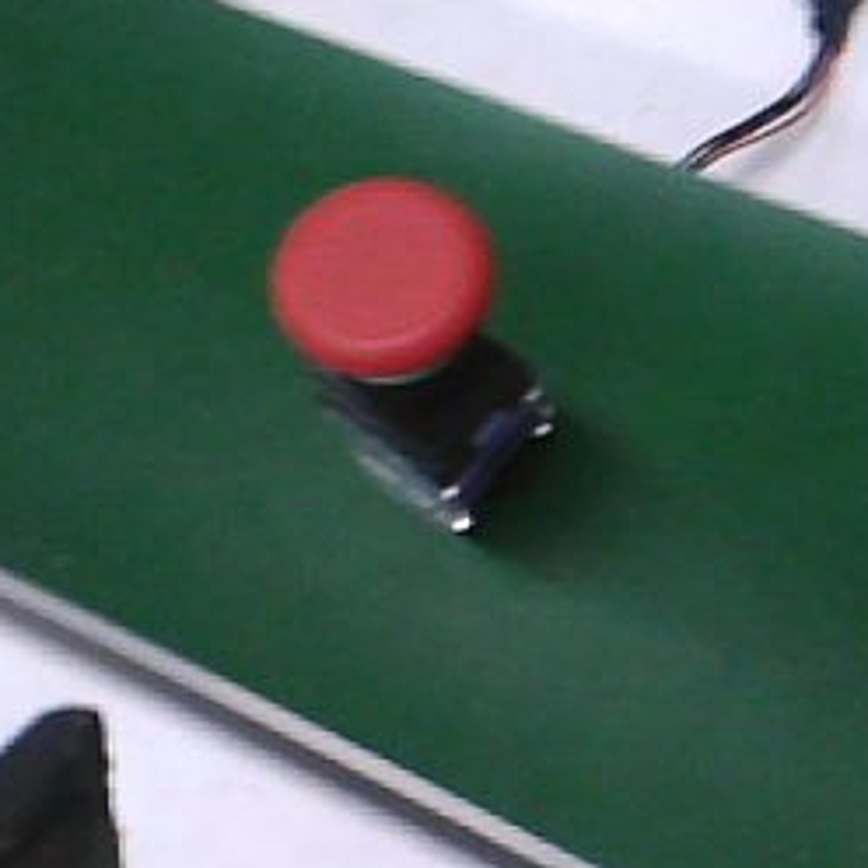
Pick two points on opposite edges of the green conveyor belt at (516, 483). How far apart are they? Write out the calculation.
Physical size ≈ 14.0 cm
Edges: (414, 767), (634, 158)
Size in pixels = √((634 - 414)² + (767 - 158)²) = 648 px
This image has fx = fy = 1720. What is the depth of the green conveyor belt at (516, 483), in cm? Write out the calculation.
Distance = focal length × physical size / size in pixels = 1720 × 14.0 / 648 = 37.2 cm
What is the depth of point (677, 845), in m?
0.313
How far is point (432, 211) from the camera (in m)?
0.302
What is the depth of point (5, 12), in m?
0.420
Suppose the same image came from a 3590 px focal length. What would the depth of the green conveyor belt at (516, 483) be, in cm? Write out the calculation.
Distance = focal length × physical size / size in pixels = 3590 × 14.0 / 648 = 77.6 cm
